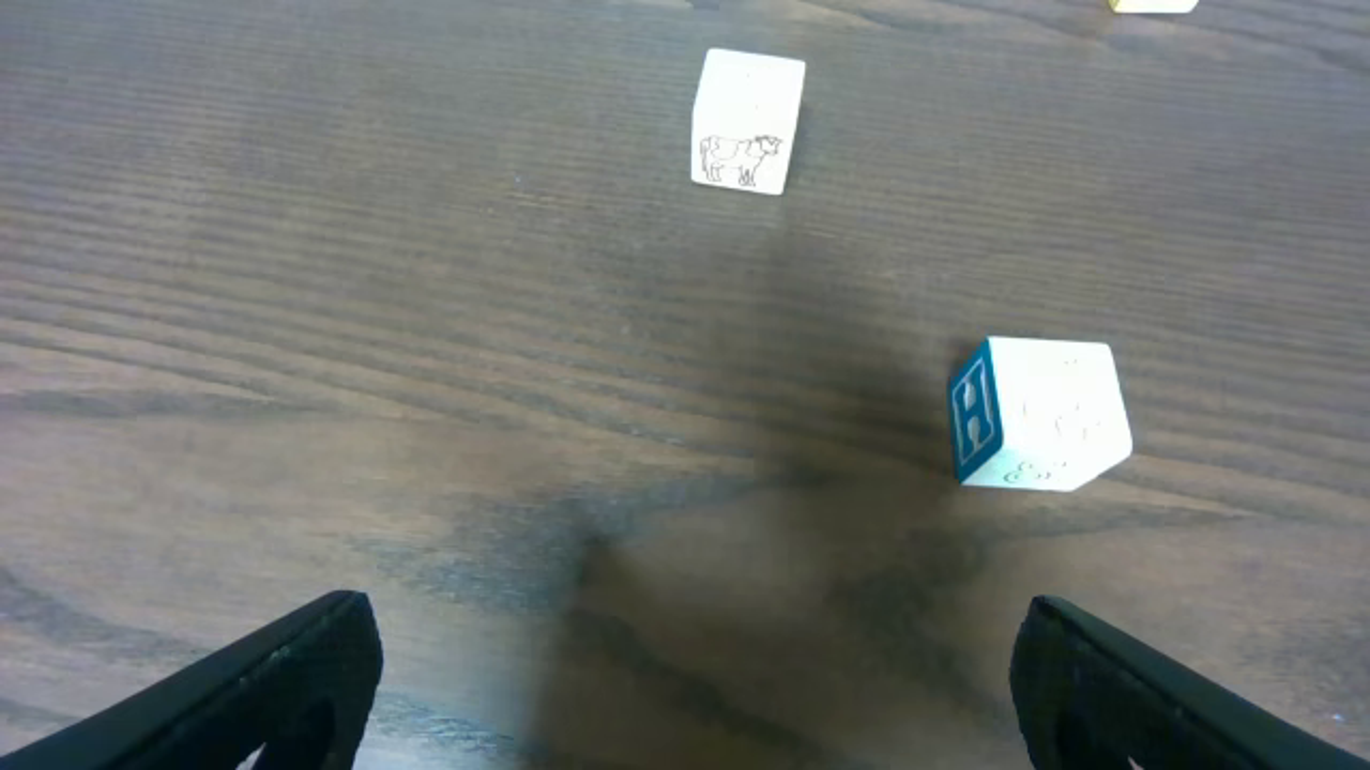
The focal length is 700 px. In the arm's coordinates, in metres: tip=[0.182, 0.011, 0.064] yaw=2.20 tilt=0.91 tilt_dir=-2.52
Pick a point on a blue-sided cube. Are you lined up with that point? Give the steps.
Blue-sided cube: pixel (972, 394)
Going straight down, the gripper lands at: (676, 673)
Offset right in the picture ≈ 0.074 m
Offset up in the picture ≈ 0.066 m
Picture right, in the arm's axes = (cos(yaw), sin(yaw)) = (cos(2.20), sin(2.20)) = (-0.589, 0.808)
Picture up, in the arm's axes = (-sin(yaw), cos(yaw)) = (-0.808, -0.589)
Move = offset right × picture right + offset up × picture up = 0.074 × (-0.589, 0.808) + 0.066 × (-0.808, -0.589) = (-0.097, 0.021) m
New position = tip + move = (0.182, 0.011) + (-0.097, 0.021) = (0.085, 0.032) m
Distance to move = √((-0.097)² + 0.021²) = 0.099 m
Lined up (within 0.02 m)? 0.099 ≥ 0.02, so no
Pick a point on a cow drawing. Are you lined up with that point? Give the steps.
Cow drawing: pixel (724, 152)
Going straight down, the gripper lands at: (676, 673)
Offset right in the picture ≈ 0.010 m
Offset up in the picture ≈ 0.147 m
Picture right, in the arm's axes = (cos(yaw), sin(yaw)) = (cos(2.20), sin(2.20)) = (-0.589, 0.808)
Picture up, in the arm's axes = (-sin(yaw), cos(yaw)) = (-0.808, -0.589)
Move = offset right × picture right + offset up × picture up = 0.010 × (-0.589, 0.808) + 0.147 × (-0.808, -0.589) = (-0.125, -0.079) m
New position = tip + move = (0.182, 0.011) + (-0.125, -0.079) = (0.057, -0.068) m
Distance to move = √((-0.125)² + (-0.079)²) = 0.148 m
Lined up (within 0.02 m)? 0.148 ≥ 0.02, so no
